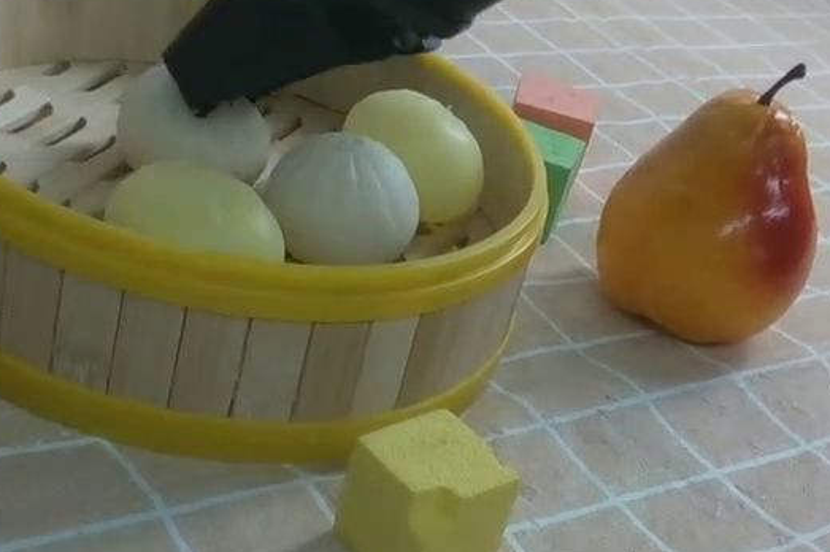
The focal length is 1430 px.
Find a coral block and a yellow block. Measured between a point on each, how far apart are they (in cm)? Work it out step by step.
Coral block: pixel (551, 102), depth ≈ 61.8 cm
Yellow block: pixel (430, 490), depth ≈ 38.7 cm
Difference in the image plane ≈ 17.5 cm
Depth difference = 61.8 - 38.7 = 23.1 cm
Straight-line distance = √(difference in the image plane² + depth difference²) = √(17.5² + 23.1²) = 29.0 cm
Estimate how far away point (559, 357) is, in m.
0.534
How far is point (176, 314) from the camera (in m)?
0.401
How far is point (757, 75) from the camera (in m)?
0.879
